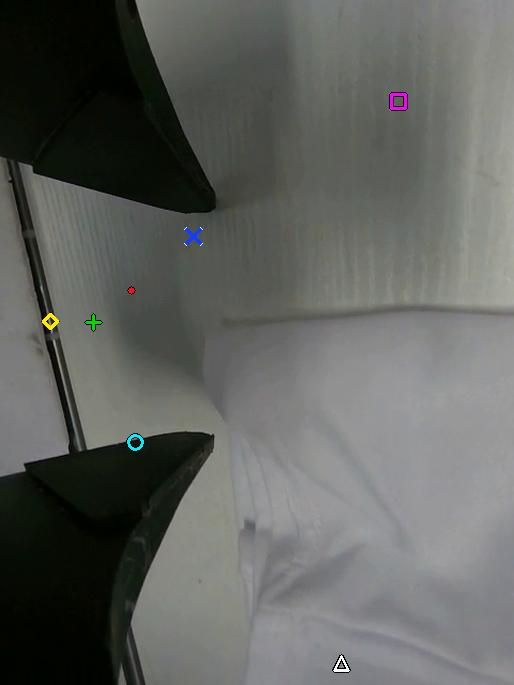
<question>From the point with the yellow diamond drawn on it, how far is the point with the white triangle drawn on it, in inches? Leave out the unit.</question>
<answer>8.5</answer>
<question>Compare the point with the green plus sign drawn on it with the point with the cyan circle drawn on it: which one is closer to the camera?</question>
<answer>point with the cyan circle drawn on it</answer>
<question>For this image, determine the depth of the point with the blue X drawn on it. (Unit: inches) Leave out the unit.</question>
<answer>6.2</answer>
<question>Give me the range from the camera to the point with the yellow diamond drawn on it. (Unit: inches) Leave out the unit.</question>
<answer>8.5</answer>
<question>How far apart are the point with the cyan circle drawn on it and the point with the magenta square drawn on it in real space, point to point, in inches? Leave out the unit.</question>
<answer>4.9</answer>
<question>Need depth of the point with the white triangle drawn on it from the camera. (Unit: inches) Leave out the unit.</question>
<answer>7.5</answer>
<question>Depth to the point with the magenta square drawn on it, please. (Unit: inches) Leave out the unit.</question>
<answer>4.4</answer>
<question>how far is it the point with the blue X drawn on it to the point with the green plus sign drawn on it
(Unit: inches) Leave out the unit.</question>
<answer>3.0</answer>
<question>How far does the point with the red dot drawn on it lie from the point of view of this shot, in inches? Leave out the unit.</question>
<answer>7.2</answer>
